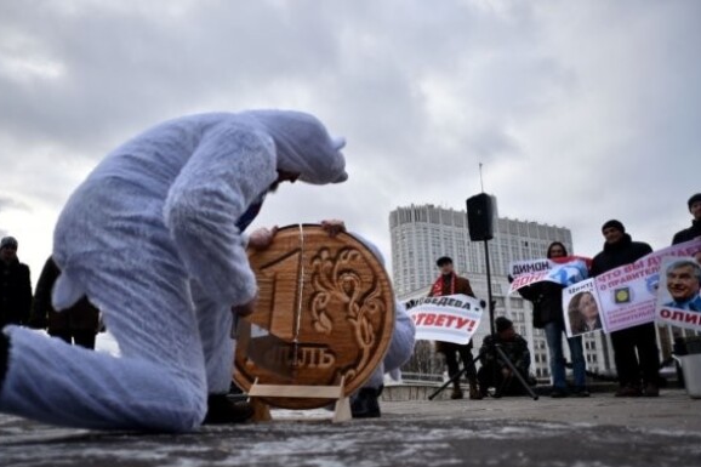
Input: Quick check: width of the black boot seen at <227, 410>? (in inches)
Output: Probably around 4.7 inches.
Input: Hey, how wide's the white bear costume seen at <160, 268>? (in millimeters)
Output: I'd put it at 645 millimeters.
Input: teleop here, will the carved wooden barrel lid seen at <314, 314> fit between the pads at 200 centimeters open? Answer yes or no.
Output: Yes
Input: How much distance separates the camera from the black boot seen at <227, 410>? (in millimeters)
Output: Around 2716 millimeters.
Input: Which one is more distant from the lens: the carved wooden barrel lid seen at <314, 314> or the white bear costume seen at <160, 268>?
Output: The carved wooden barrel lid is the farther one.
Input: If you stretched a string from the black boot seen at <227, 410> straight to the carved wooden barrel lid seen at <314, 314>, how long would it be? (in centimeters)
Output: roughly 56.3 centimeters
